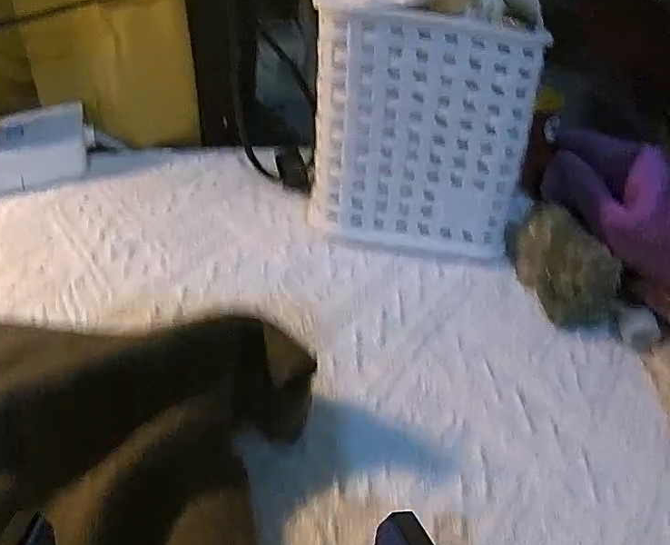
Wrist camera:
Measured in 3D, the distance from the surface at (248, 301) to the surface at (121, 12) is 7 in.
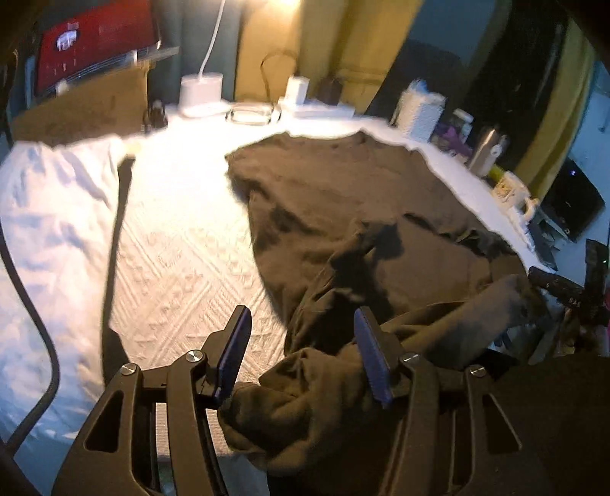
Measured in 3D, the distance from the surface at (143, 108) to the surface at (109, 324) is 14 in.
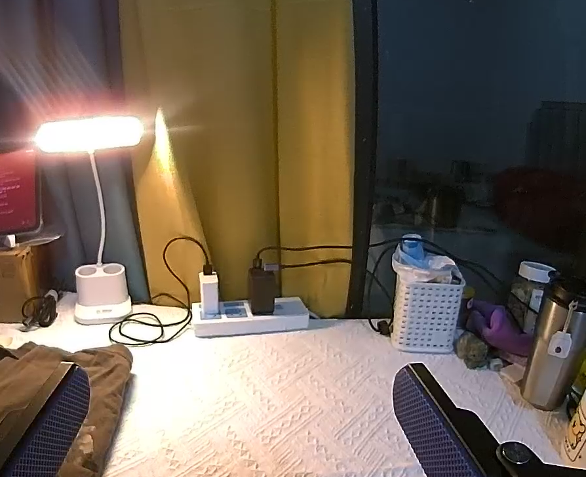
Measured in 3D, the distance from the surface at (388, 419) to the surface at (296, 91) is 17 in.
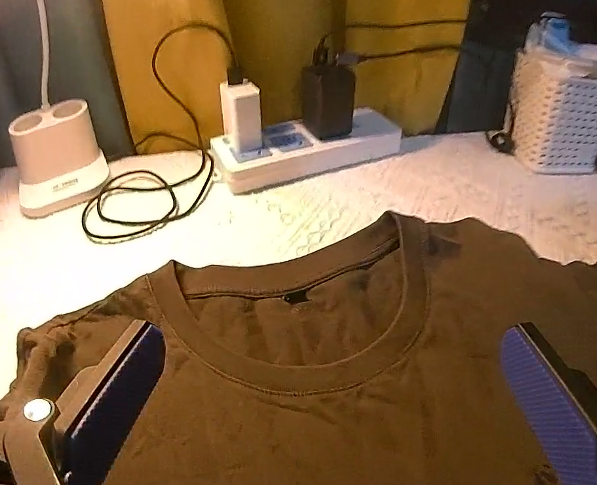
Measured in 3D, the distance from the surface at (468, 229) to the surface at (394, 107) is 7 in.
